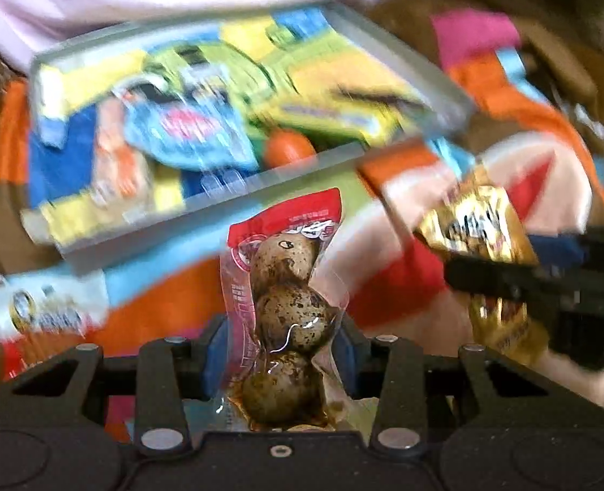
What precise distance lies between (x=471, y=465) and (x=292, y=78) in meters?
0.37

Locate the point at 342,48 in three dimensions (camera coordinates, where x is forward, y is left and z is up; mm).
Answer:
(418, -48, 222)

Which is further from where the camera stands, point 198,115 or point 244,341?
point 198,115

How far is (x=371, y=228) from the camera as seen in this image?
28.3 cm

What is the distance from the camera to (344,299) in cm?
26.2

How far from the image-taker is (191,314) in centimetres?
23.2

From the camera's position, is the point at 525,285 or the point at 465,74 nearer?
the point at 525,285

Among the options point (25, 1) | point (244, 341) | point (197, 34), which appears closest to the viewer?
point (244, 341)

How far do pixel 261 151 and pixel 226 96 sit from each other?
7.3 centimetres

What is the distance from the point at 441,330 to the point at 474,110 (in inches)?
7.86

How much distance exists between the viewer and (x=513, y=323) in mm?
173

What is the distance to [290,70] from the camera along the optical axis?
0.38 metres

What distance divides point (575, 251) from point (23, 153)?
38.2 cm

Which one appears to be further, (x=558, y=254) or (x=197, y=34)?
(x=197, y=34)

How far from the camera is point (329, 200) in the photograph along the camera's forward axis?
176mm

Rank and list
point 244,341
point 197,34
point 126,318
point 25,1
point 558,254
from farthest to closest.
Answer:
1. point 197,34
2. point 25,1
3. point 126,318
4. point 558,254
5. point 244,341

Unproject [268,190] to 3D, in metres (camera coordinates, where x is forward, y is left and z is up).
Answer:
(0.256, 0.021, 0.035)

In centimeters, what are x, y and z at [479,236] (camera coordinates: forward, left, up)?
(18.5, -8.7, 0.4)

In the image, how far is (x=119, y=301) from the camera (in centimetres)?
23.7

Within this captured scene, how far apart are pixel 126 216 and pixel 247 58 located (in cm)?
24.9

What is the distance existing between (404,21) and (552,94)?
0.647 feet

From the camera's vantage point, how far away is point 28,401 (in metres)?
0.06

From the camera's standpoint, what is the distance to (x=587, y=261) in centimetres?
17.0
